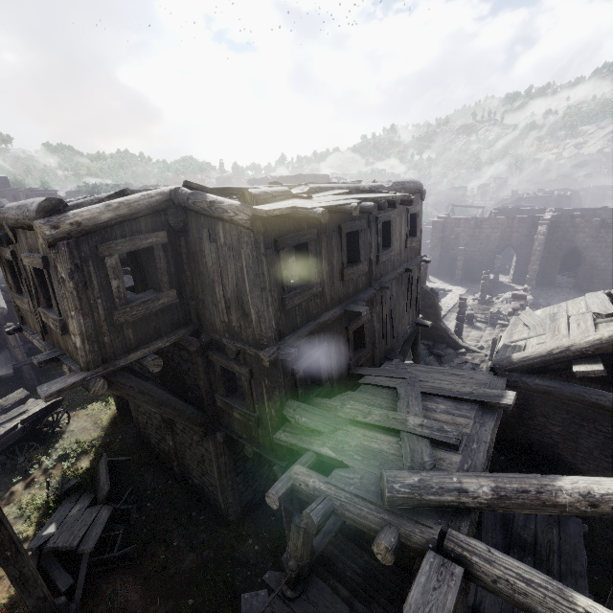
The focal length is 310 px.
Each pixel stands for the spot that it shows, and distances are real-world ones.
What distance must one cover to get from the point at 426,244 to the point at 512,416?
38603mm

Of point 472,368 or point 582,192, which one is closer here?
point 472,368

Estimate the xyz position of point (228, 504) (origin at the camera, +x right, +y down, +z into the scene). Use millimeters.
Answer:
(-2240, 5677, 8797)

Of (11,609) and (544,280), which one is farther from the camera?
(544,280)

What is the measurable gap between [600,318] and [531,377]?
277cm

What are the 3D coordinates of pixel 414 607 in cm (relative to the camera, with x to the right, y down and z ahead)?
(109, 305, 310)

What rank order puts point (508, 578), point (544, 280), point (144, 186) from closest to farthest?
1. point (508, 578)
2. point (544, 280)
3. point (144, 186)

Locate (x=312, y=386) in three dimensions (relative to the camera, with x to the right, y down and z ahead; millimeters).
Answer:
(159, 2040, 7816)

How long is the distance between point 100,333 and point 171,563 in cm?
673

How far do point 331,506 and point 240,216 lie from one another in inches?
192

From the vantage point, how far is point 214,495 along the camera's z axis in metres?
9.21

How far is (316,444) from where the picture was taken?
226 inches

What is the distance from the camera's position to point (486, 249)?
110ft

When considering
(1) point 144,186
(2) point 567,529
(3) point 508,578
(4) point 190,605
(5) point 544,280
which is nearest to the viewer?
(3) point 508,578

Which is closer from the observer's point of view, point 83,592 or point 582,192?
point 83,592

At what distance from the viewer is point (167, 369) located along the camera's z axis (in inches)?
335

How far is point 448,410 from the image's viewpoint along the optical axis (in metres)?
6.04

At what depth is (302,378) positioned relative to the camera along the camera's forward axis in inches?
275

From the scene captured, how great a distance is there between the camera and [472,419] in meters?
5.66

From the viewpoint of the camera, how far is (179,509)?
31.0ft

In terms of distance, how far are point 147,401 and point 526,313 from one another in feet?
36.5

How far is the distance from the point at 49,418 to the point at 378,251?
580 inches

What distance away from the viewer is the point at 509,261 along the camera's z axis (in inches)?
1597
